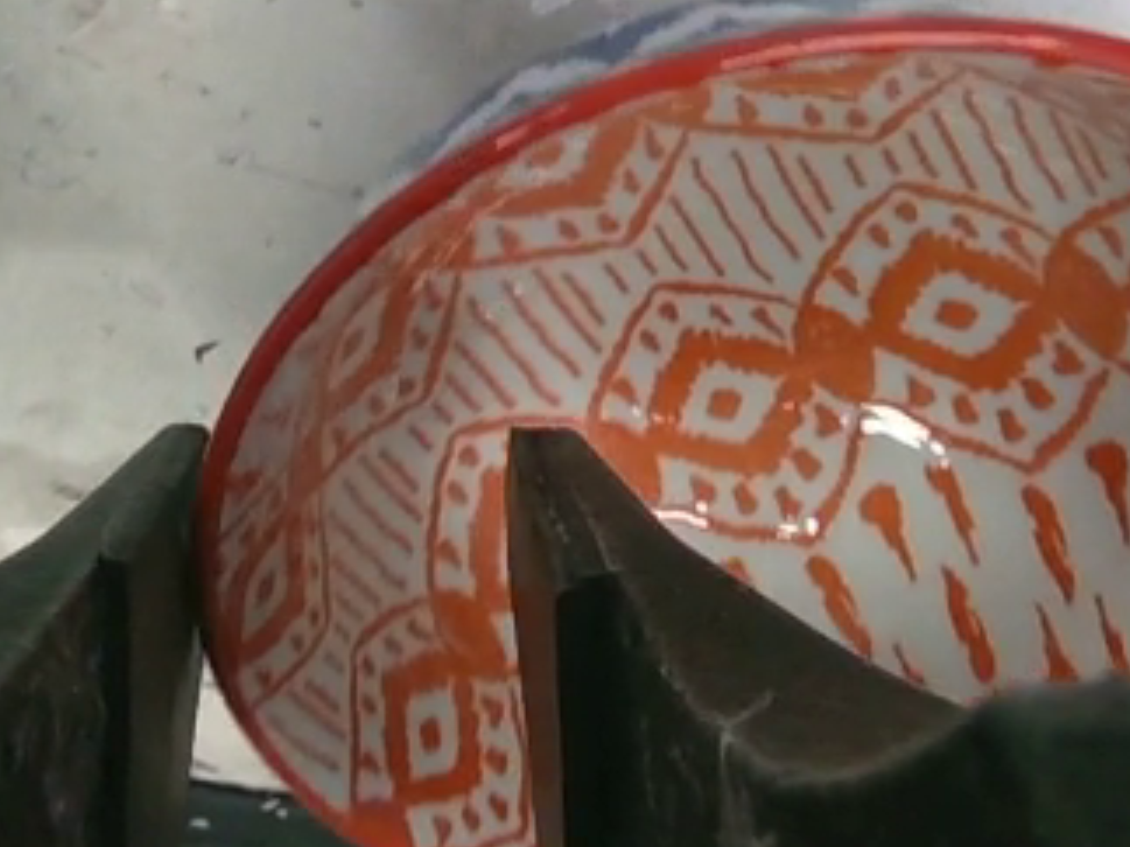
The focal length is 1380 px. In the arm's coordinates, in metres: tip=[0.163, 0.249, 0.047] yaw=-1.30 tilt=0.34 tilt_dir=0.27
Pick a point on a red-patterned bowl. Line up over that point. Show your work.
Red-patterned bowl: at (1016, 344)
Going straight down, the gripper lands at: (364, 432)
Error right in the picture: about 0.077 m
Error up in the picture: about 0.002 m
Picture right, in the arm's axes = (cos(yaw), sin(yaw)) = (cos(-1.30), sin(-1.30)) = (0.267, -0.964)
Picture up, in the arm's axes = (-sin(yaw), cos(yaw)) = (0.964, 0.267)
Move = error right * picture right + error up * picture up = 0.077 * (0.267, -0.964) + 0.002 * (0.964, 0.267) = (0.022, -0.074) m
Target = tip + move = (0.163, 0.249) + (0.022, -0.074) = (0.185, 0.175) m
Distance to move = sqrt(0.022^2 + (-0.074)^2) = 0.077 m
Lined up before moving (within 0.02 m)? 0.077 >= 0.02, so no
